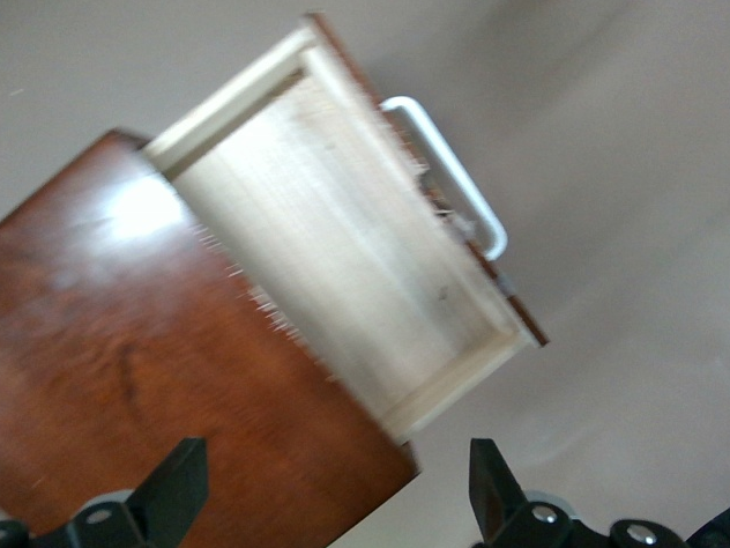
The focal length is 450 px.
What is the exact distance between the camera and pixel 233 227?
0.402m

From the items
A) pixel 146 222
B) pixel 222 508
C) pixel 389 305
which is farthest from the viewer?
pixel 389 305

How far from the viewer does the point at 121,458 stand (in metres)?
0.335

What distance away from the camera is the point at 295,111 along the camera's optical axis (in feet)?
1.297

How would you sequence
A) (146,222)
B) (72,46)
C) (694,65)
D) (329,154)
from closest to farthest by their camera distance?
(146,222) → (329,154) → (72,46) → (694,65)

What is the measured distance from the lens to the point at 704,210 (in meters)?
0.572

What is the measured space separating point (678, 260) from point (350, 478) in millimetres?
512

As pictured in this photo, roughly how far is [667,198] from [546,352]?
0.247 metres

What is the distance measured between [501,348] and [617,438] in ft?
1.133

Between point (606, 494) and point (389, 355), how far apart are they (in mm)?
442

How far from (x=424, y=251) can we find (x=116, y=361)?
0.897ft

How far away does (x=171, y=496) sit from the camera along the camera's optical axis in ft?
0.407

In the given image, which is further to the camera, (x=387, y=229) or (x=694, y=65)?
(x=694, y=65)

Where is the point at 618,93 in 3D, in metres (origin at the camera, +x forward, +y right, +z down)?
(0.536, 0.306, -0.218)

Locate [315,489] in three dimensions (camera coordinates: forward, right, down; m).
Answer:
(0.356, -0.039, 0.173)

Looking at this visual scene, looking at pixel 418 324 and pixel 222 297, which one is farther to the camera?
pixel 418 324

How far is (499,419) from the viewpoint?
59.3cm

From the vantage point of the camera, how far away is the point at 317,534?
36.3 cm

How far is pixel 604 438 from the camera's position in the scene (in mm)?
614

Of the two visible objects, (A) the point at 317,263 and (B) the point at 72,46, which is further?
(B) the point at 72,46

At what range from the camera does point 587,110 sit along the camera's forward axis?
1.758 feet

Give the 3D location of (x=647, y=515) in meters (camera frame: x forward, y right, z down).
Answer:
(0.642, 0.413, 0.352)

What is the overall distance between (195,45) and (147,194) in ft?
0.872
